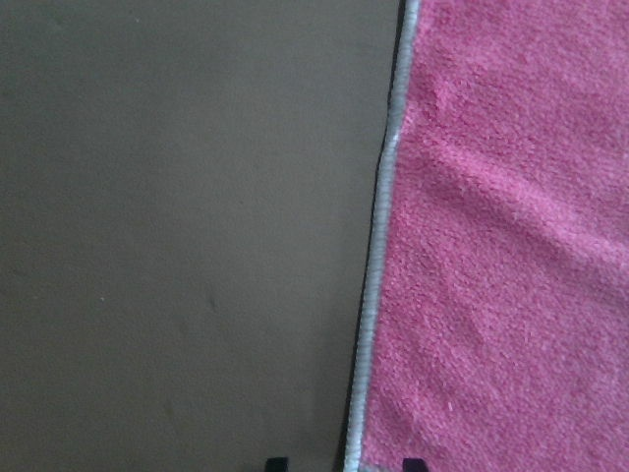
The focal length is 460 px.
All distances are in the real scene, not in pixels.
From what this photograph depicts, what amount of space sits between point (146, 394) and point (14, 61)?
13.5 centimetres

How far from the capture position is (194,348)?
167 mm

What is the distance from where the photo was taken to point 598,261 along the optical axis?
0.18 meters

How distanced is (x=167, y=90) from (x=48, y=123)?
4.5cm

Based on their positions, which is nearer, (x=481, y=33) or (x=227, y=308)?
(x=227, y=308)

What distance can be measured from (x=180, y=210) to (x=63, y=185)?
0.04m

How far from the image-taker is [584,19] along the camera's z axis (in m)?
0.20

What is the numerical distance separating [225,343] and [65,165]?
0.291ft

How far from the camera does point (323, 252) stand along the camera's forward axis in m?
0.17

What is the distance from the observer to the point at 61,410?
0.524ft

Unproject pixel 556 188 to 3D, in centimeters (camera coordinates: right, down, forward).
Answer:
(9.7, -2.0, 18.4)

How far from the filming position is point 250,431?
0.17 metres

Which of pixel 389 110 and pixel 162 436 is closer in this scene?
pixel 162 436

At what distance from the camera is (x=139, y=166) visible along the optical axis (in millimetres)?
172

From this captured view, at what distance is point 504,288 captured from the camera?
0.582 feet

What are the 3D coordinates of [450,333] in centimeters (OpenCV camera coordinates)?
(5.2, 3.6, 17.4)

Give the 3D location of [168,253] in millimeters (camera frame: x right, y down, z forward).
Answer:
(-54, 5, 170)

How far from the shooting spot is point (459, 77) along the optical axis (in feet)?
0.61

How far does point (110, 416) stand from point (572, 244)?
18.5 cm

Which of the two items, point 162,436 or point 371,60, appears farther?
point 371,60

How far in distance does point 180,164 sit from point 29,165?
54 mm
